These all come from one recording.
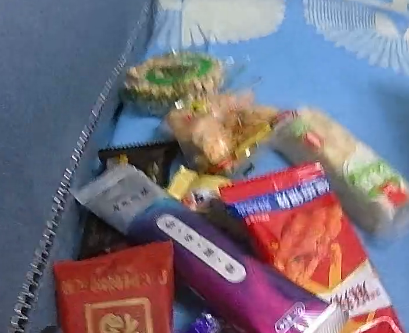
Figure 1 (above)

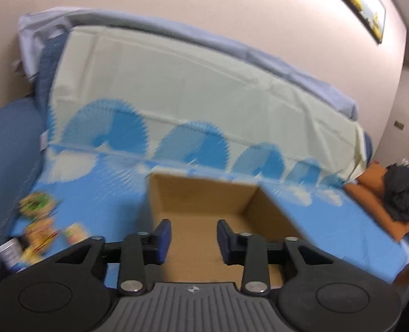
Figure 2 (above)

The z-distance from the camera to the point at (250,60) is 70.7 cm.
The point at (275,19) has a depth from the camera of 74.6 cm.
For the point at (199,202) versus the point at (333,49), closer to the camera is the point at (199,202).
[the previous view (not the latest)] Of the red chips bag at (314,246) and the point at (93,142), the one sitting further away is the point at (93,142).
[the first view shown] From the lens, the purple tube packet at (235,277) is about 18.4 cm away.
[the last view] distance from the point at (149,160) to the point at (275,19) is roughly 82.1 cm
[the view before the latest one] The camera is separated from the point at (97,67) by 27.4 cm.
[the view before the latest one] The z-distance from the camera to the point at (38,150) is 18.2 cm.
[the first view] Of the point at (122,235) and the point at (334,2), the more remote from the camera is the point at (334,2).
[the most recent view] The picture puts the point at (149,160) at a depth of 64.9 cm.
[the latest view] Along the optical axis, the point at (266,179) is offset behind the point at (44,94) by 41.8 cm.
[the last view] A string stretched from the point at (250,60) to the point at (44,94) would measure 69.6 cm.
